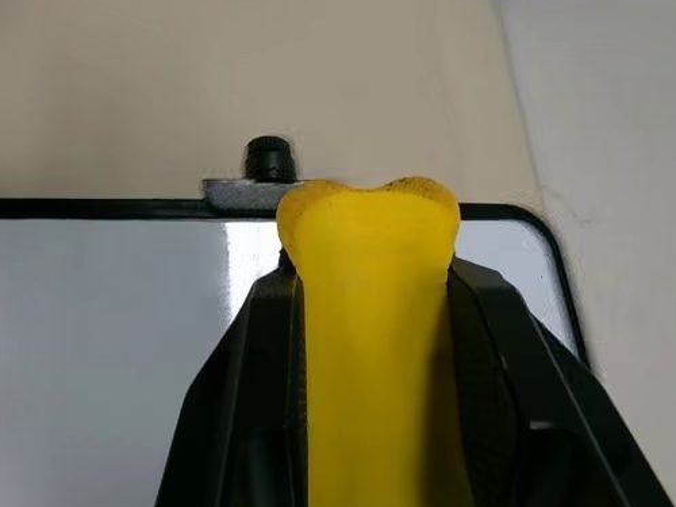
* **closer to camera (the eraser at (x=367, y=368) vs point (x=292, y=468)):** Point (x=292, y=468)
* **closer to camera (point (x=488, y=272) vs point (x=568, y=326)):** Point (x=488, y=272)
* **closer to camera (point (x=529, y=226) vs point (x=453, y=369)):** Point (x=453, y=369)
